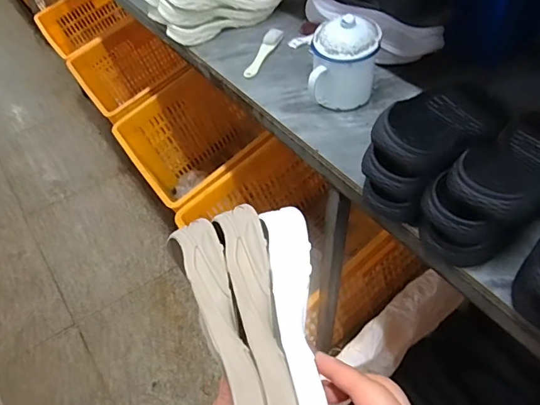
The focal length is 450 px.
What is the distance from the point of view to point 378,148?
540mm

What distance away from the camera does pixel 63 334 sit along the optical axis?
61.04 inches

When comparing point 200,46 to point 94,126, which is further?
point 94,126

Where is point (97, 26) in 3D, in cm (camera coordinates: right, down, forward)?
(-86.7, -88.7, 227.4)

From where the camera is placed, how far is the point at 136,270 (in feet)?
5.479

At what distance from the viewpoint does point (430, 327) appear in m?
1.056

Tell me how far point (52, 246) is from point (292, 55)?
4.484ft

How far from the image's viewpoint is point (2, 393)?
141.0cm

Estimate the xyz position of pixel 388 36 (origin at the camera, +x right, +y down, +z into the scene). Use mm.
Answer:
(202, -284, 773)

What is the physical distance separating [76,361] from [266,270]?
1394 mm

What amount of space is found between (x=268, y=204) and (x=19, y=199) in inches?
47.33

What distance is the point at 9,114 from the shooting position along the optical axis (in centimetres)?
247.7

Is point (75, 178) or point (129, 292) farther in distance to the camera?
point (75, 178)

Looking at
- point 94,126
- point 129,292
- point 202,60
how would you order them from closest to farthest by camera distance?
point 202,60
point 129,292
point 94,126

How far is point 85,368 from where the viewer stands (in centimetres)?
146.4

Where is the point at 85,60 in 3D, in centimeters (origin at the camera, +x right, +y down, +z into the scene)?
(-77.9, -60.0, 191.1)

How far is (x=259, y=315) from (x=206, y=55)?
706mm

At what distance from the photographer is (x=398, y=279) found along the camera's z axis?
4.075 feet

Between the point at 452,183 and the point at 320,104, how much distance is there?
0.332 m

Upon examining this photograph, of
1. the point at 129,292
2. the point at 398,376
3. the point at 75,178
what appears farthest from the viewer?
the point at 75,178

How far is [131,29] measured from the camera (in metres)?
1.915

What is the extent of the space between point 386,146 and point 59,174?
6.307 ft

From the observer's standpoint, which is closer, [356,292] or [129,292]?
[356,292]
